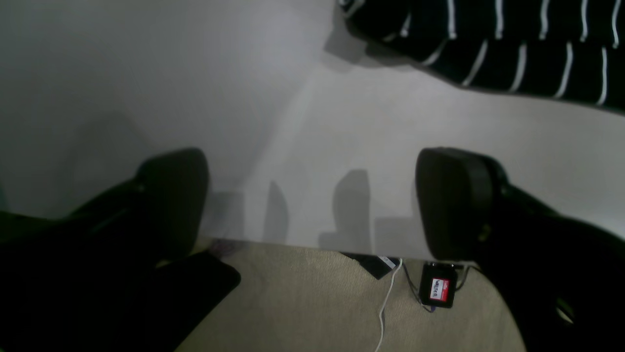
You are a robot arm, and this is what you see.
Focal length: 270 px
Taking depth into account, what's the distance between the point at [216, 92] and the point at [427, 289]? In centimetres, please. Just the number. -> 96.4
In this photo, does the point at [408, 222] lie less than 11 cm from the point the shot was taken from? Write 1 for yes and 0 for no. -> 0
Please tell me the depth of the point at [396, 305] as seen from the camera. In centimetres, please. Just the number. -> 100.2
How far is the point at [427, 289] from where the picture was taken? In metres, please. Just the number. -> 0.909
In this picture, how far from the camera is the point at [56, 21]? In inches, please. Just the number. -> 7.0
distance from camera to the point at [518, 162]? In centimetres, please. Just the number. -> 15.7
